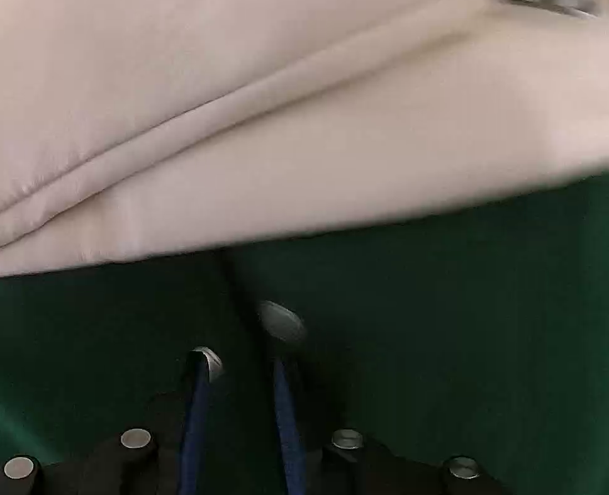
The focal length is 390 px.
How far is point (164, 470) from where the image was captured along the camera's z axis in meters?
0.07

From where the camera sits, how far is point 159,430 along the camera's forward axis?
7.6 cm

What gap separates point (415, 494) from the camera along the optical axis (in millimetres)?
61

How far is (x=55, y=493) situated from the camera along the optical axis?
52mm

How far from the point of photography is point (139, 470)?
2.47 inches

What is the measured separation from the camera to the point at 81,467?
0.199ft

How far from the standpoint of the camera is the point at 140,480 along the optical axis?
61mm

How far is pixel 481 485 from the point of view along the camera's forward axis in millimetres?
61
